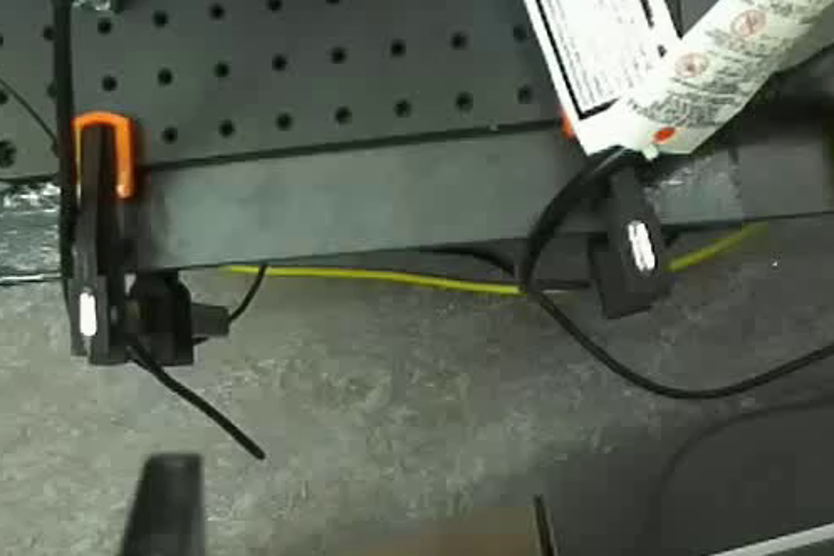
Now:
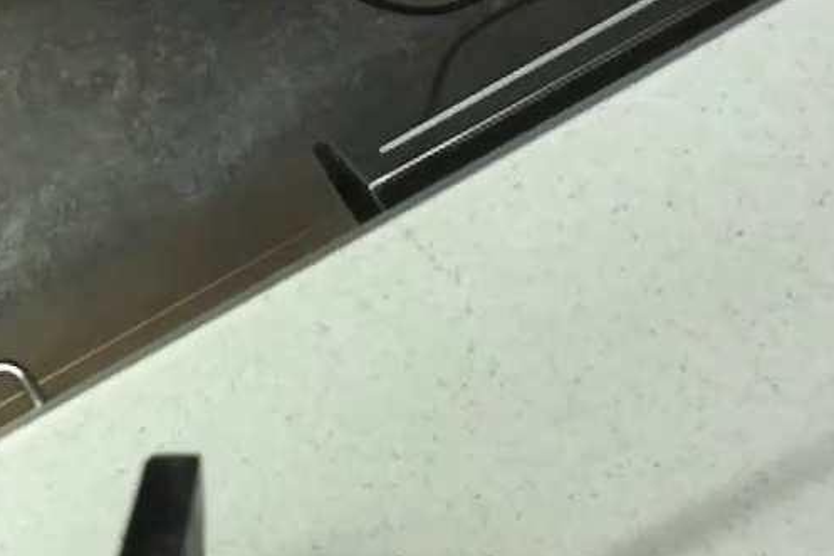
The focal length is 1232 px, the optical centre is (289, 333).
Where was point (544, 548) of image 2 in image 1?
out of view
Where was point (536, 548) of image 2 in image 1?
out of view
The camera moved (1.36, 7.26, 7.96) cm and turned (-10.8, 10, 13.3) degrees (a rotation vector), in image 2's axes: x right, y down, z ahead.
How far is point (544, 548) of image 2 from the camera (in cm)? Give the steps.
Match in image 1: out of view, so can't triangulate
Estimated depth ≈ 48.9 cm
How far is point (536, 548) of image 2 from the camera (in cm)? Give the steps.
Match in image 1: out of view, so can't triangulate
Estimated depth ≈ 48.8 cm
